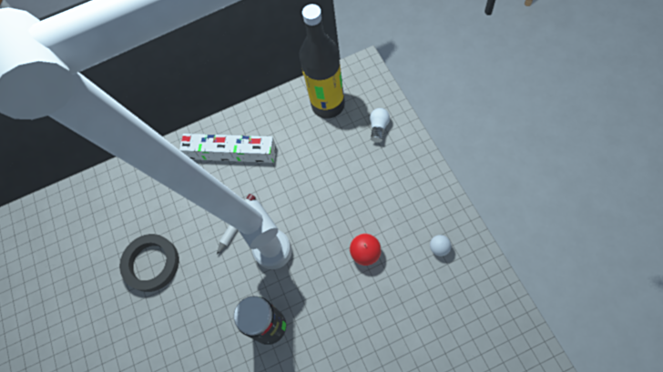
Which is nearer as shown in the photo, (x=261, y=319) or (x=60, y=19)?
(x=60, y=19)

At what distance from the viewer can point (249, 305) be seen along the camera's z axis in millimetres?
855

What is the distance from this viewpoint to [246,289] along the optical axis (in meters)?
1.01

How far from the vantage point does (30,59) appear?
1.178ft

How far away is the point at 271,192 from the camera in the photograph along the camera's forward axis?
1089 millimetres

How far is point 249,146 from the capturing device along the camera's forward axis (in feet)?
3.55

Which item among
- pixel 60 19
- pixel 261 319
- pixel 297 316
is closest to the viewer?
pixel 60 19

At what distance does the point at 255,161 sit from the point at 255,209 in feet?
0.96

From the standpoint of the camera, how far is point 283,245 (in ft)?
3.30

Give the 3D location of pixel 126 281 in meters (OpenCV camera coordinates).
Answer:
(-0.401, 0.186, 1.017)

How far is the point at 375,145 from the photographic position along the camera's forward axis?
1109 millimetres

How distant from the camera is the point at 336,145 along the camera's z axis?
1118 millimetres

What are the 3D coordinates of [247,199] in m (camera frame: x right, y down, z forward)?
(-0.173, 0.028, 1.068)

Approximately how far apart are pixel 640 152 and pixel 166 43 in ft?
5.26

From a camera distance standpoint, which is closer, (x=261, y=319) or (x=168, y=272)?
(x=261, y=319)

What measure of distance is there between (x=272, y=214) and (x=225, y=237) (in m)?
0.11

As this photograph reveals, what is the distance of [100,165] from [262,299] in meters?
0.55
